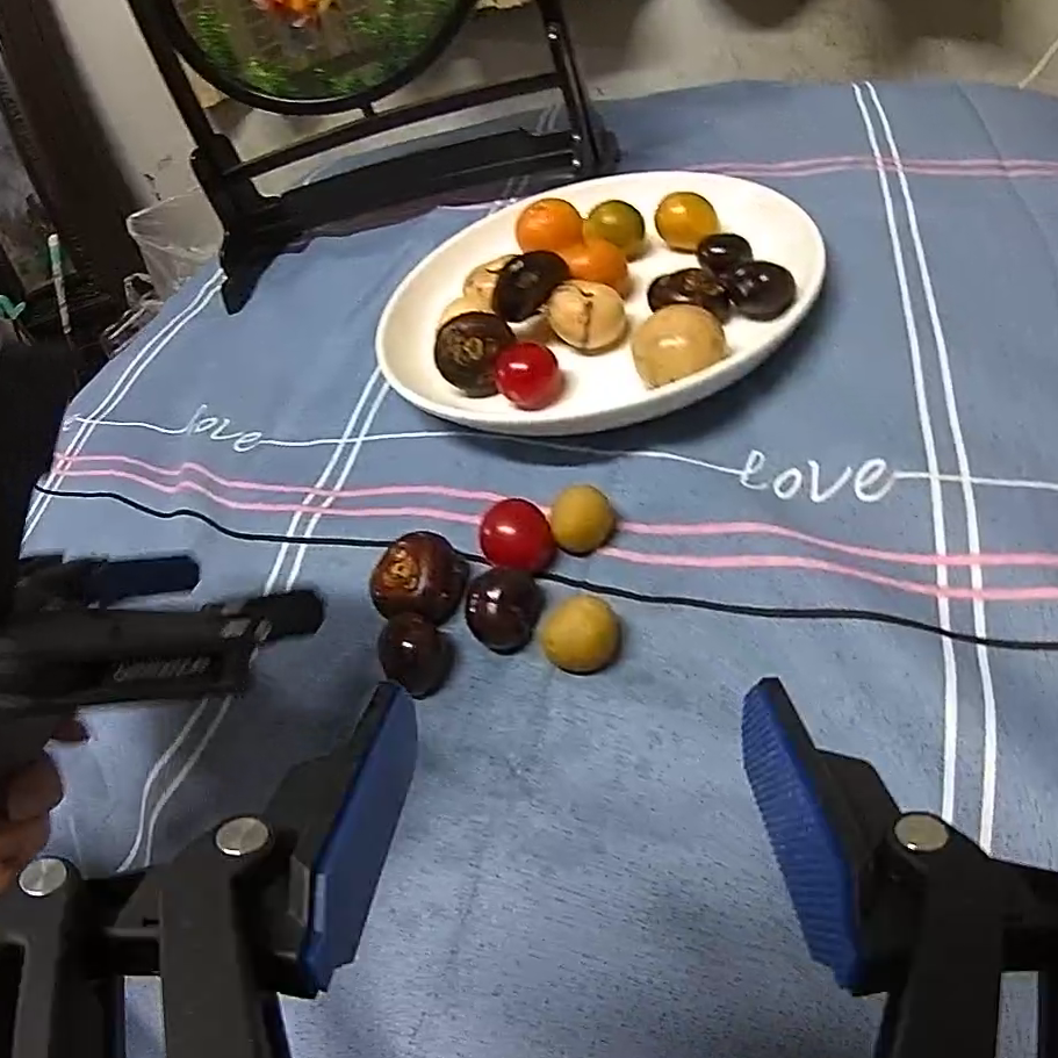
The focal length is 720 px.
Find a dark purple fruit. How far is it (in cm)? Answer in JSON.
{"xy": [505, 597], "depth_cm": 26.9}
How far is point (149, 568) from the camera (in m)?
0.268
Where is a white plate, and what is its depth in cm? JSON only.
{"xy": [595, 382], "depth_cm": 36.0}
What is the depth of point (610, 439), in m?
0.337
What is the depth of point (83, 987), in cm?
5.0
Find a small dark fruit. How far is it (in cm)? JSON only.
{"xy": [420, 576], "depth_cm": 28.6}
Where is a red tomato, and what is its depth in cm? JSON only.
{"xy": [518, 539], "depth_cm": 28.7}
